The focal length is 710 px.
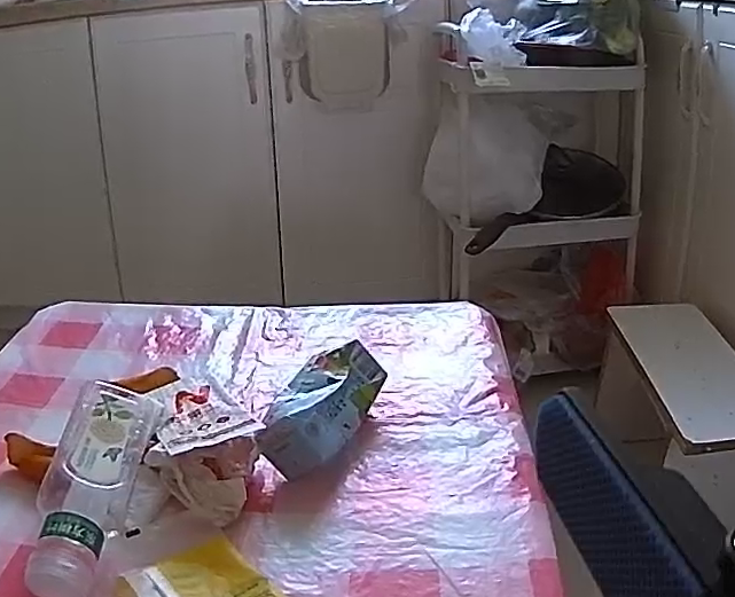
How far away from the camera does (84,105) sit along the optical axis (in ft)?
4.517

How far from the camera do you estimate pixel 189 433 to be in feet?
1.608

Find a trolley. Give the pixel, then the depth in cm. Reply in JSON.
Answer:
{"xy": [560, 230], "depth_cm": 124.8}

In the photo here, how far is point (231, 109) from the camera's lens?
139.4 centimetres

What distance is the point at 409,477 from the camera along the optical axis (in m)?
0.512

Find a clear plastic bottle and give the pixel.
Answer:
[91, 476]

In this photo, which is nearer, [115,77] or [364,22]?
[364,22]

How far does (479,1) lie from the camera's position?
3.828ft

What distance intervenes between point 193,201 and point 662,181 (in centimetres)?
96.6

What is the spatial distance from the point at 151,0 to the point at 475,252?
814 mm

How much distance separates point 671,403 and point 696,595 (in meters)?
0.870

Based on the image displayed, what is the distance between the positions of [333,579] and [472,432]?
0.186 m

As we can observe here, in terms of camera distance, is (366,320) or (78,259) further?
(78,259)

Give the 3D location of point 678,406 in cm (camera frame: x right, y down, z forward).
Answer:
(41.1, 14.9, 85.9)

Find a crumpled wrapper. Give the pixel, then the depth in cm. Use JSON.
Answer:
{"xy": [205, 458], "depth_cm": 47.9}

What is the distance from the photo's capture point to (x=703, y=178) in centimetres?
108.5

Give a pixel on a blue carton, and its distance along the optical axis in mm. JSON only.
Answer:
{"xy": [322, 407], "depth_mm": 517}

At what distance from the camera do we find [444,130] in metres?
1.265

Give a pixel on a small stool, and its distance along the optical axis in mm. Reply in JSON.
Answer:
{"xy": [693, 378], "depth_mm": 907}

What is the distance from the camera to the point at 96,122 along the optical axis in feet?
4.574

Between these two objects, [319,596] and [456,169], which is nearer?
[319,596]

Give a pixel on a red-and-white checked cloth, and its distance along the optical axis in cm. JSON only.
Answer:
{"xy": [429, 584], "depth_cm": 41.0}

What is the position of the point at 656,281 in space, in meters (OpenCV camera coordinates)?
(0.569, -0.019, 1.304)
